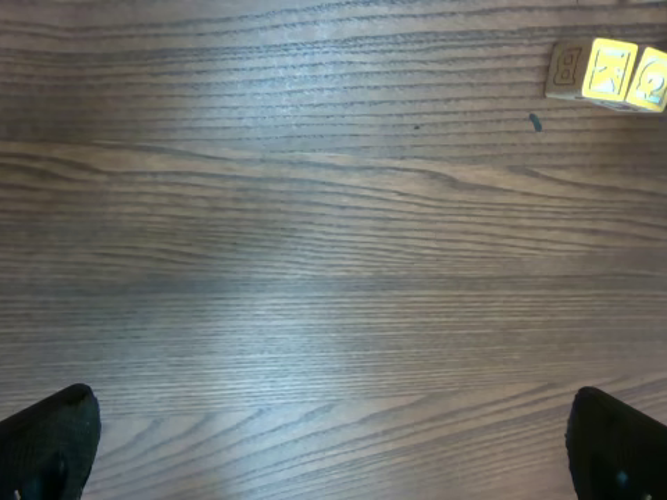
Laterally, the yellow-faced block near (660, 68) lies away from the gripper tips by 7.4 inches to the right.
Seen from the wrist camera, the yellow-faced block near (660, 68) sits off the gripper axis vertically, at 2.1 inches up.
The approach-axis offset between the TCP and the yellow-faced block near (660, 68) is 7.9 inches.
